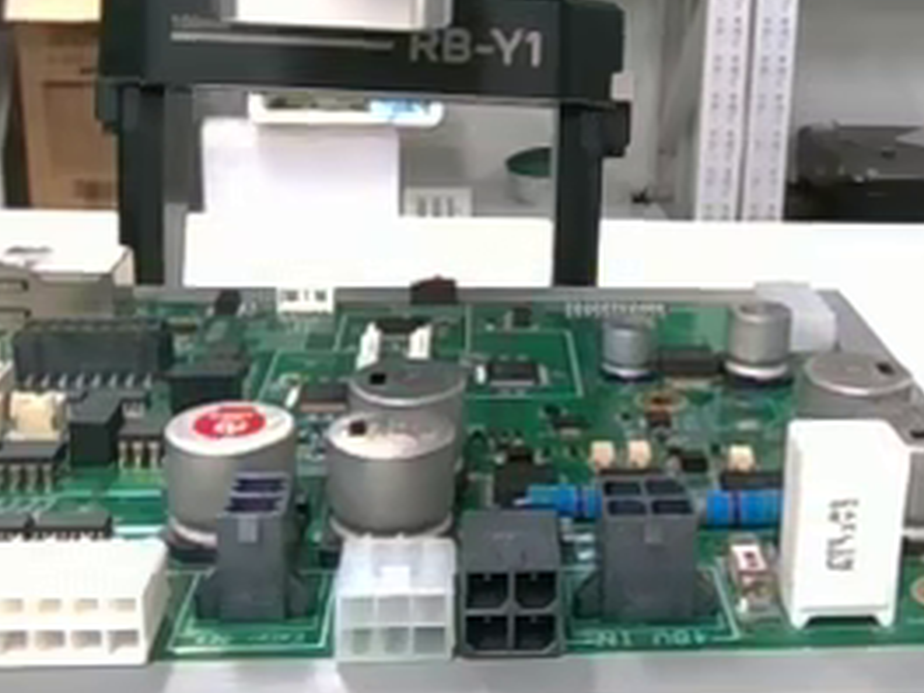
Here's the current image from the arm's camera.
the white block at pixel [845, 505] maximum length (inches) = 1.1
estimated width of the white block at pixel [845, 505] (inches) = 0.6
